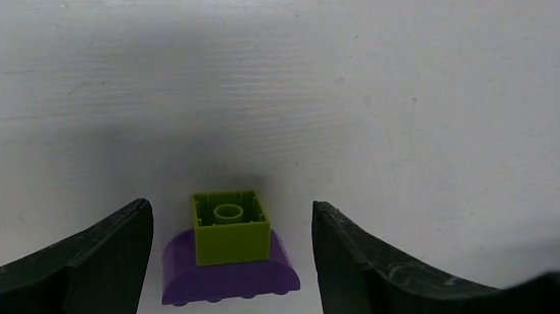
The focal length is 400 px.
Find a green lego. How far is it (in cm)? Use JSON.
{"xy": [230, 221], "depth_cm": 17.0}
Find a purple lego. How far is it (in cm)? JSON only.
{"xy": [247, 280], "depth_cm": 17.7}
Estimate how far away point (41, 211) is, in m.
0.181
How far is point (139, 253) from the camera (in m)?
0.131
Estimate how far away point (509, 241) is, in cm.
23.9
